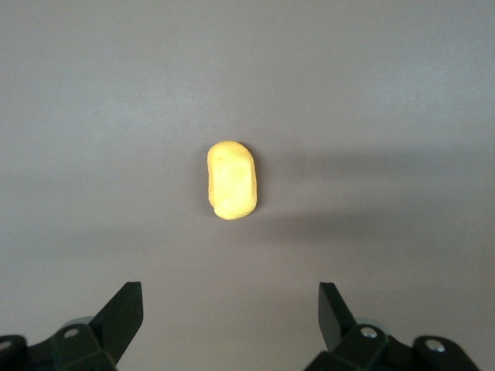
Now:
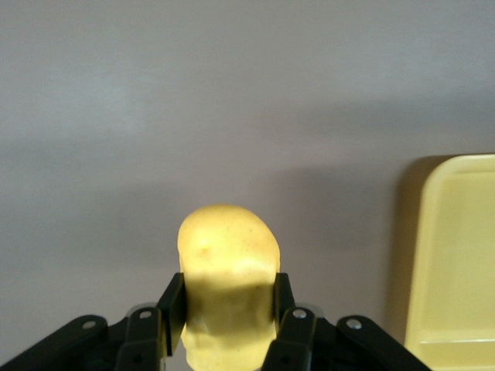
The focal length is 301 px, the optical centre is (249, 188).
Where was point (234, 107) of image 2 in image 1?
[402, 84]
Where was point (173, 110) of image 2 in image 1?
[351, 85]
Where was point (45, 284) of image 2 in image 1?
[209, 236]
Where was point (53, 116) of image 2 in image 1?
[248, 85]
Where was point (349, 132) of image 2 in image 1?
out of view
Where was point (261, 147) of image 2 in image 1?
[420, 120]
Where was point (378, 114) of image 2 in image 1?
out of view
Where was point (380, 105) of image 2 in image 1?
out of view
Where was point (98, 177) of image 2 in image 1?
[277, 139]
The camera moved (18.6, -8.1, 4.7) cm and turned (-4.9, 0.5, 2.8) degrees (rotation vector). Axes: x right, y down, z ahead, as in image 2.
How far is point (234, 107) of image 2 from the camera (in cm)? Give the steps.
In image 1: (402, 84)
Lens distortion: small
Without the rotation = (402, 84) rotated by (4.9, -0.5, -2.8) degrees = (398, 47)
Shift in x = 398 - 234 = 164 px
Pixels from centre = 398 - 249 = 149 px
Depth = (focal length * move right - pixels from centre * move ahead) / shift = (301 * 18.6 - 149 * 4.7) / 164 = (5598.6 - 700.3) / 164 = 4898.3 / 164 = 29.9 cm
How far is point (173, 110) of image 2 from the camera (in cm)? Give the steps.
In image 1: (351, 85)
Lens distortion: small
Without the rotation = (351, 85) rotated by (4.9, -0.5, -2.8) degrees = (346, 51)
Shift in x = 346 - 173 = 173 px
Pixels from centre = 346 - 249 = 97 px
Depth = (focal length * move right - pixels from centre * move ahead) / shift = (301 * 18.6 - 97 * 4.7) / 173 = (5598.6 - 455.9) / 173 = 5142.7 / 173 = 29.7 cm
